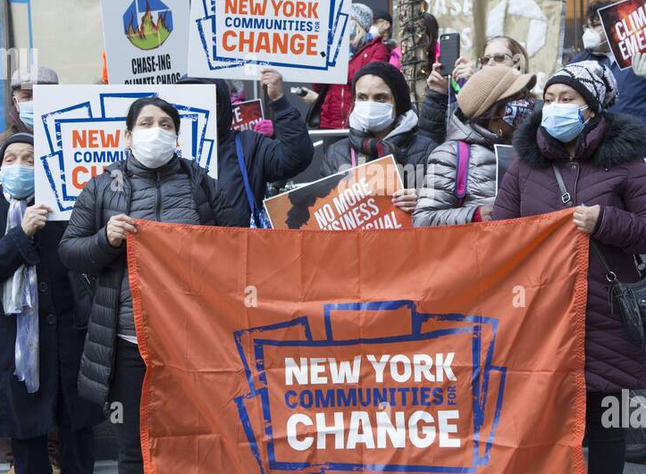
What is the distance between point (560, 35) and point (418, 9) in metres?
2.26

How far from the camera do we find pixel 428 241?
5.46 m

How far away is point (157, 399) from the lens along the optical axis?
554 centimetres

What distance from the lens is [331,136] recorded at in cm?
788

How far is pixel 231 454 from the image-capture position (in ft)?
18.1

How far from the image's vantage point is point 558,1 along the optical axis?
997cm

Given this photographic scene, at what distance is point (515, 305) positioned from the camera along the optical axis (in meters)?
5.36

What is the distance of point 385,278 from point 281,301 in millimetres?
475

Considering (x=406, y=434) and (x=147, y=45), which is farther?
(x=147, y=45)

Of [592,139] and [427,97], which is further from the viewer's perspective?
[427,97]

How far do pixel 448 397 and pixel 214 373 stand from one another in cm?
104

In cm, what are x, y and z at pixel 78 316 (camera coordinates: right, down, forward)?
(-120, 39, 615)

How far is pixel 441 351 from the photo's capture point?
5401 millimetres

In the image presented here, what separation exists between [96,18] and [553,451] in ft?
25.2

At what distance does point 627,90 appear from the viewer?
27.1 feet

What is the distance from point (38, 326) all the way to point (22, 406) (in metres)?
0.39

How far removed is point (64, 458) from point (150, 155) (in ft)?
5.45

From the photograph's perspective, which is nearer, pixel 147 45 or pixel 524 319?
pixel 524 319

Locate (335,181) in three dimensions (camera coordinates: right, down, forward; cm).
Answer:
(6, -28, 630)

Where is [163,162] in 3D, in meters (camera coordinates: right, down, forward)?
(-0.72, -0.33, 5.61)

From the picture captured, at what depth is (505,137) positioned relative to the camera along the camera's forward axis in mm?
6098
